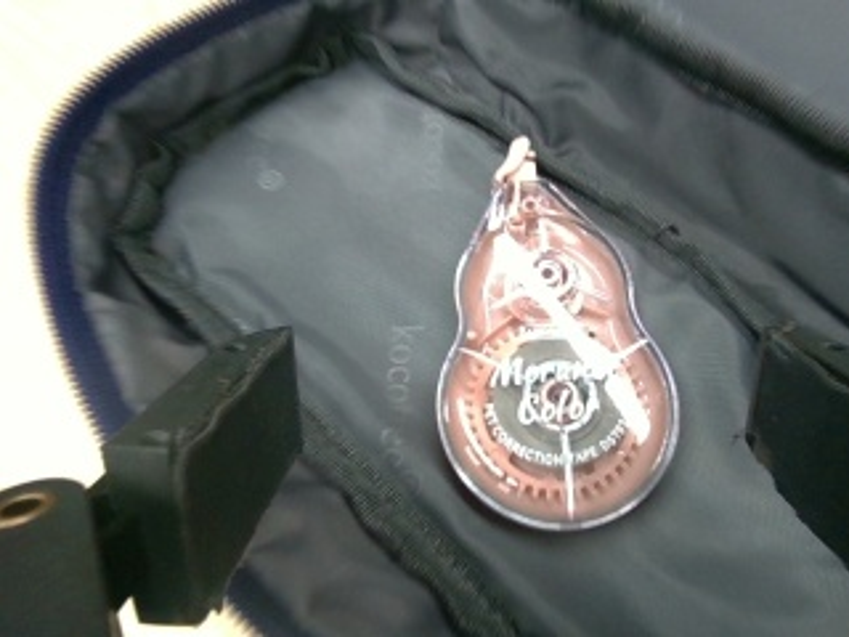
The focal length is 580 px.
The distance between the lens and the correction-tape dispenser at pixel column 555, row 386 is 13.6 cm.
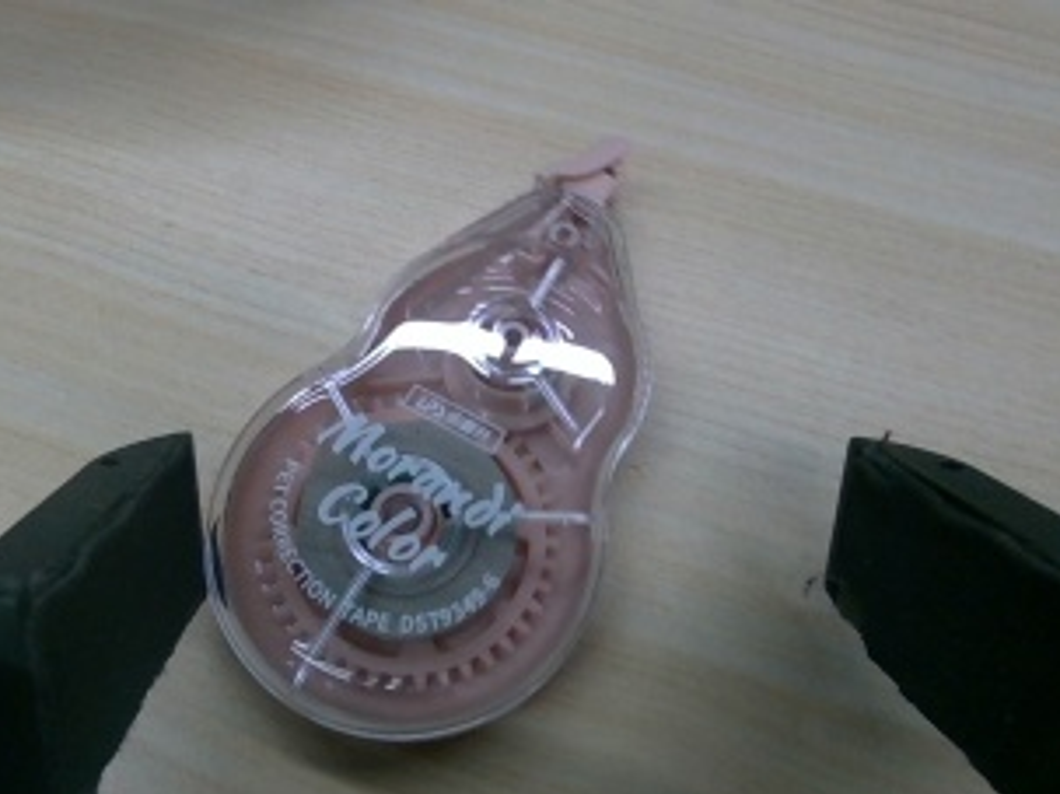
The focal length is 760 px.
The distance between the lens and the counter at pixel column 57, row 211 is 13.3 cm.
